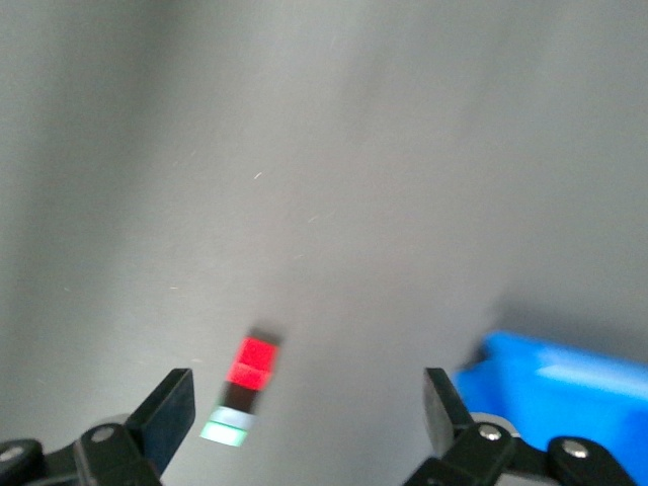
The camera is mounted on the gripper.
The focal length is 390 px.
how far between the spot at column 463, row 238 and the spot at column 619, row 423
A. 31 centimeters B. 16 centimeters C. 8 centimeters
A.
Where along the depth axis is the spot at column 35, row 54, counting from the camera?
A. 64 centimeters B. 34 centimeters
B.
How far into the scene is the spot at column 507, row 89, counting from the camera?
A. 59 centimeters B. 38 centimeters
B.
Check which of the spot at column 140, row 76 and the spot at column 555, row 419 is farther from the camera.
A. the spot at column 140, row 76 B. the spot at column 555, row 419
B.
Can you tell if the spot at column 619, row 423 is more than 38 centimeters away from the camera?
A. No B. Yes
B.
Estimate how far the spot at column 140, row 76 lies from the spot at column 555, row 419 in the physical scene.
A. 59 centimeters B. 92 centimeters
A.
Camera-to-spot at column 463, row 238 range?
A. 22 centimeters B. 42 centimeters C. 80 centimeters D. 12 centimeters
B.
